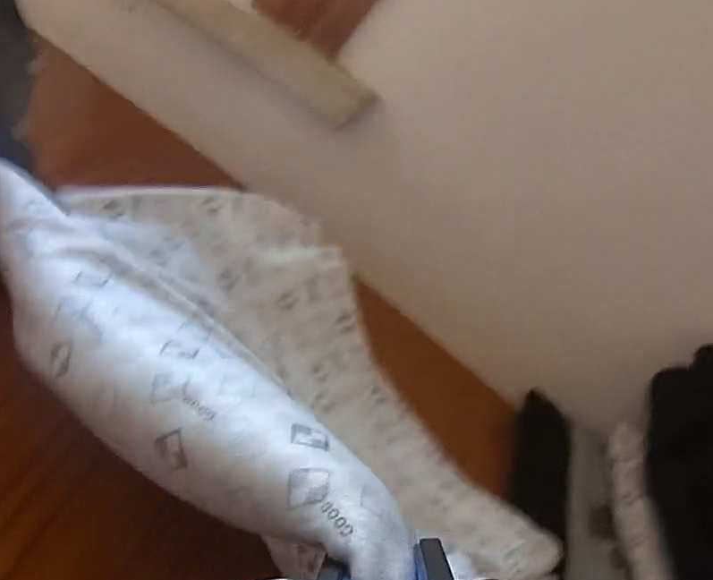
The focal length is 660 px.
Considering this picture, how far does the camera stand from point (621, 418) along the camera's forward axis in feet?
1.592

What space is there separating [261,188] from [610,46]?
0.894 feet

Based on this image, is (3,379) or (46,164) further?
(46,164)

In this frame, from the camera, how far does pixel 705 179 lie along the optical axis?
418 mm

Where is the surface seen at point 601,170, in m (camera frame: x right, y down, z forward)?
(0.168, -0.088, 0.436)

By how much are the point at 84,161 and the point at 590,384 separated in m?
0.392

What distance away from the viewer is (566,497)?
40.5cm

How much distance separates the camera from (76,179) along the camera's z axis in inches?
14.37

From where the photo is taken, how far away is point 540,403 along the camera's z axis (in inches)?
19.24

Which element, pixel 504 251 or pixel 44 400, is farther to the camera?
pixel 504 251

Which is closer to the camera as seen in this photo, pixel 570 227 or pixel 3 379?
pixel 3 379

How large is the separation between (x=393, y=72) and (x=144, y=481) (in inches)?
12.85

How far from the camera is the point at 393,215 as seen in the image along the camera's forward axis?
481 millimetres

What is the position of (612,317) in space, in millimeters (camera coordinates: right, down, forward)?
(188, 16, 465)

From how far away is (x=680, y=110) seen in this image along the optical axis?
409 millimetres

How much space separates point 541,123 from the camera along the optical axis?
436 millimetres

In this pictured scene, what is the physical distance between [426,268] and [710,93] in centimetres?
24.6

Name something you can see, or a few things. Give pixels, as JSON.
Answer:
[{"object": "white shirt", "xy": [192, 389]}]
